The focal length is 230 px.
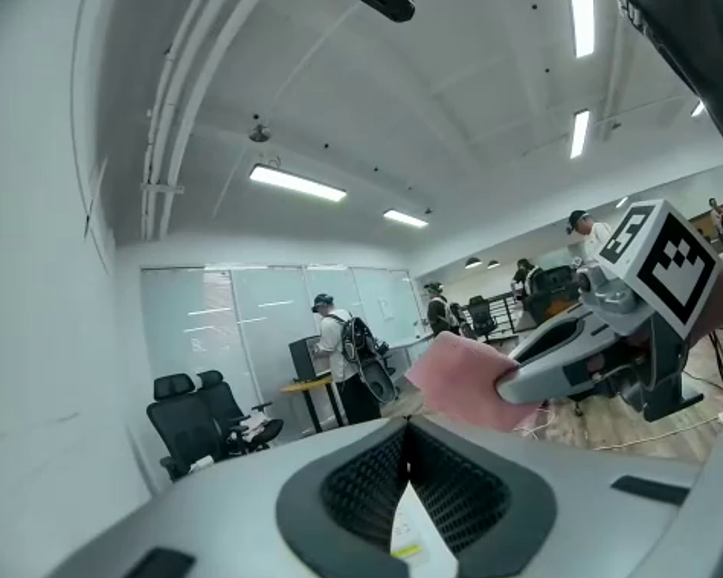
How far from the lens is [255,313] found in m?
3.009

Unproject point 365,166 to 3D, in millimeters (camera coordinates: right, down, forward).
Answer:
(17, -2037, 3656)

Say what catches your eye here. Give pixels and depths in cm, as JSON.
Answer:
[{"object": "cloth", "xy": [458, 377], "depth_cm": 18.0}]

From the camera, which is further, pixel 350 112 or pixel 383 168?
pixel 383 168

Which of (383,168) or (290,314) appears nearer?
(290,314)

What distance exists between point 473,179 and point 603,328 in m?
5.209

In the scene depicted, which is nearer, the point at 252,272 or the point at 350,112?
the point at 350,112

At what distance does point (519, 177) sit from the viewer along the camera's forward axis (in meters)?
3.988

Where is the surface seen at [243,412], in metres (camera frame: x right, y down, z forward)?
(-1.451, 1.425, 2.437)

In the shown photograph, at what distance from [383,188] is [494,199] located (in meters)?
2.533

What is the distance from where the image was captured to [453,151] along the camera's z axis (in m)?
3.480

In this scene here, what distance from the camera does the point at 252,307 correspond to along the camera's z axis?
3.002m

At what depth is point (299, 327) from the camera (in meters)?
3.379

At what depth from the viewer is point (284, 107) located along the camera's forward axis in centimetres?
235.9

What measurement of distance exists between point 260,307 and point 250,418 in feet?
4.801

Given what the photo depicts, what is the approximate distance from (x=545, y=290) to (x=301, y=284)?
3238 mm

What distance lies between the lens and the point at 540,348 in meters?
0.159

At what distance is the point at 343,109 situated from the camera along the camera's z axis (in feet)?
8.382
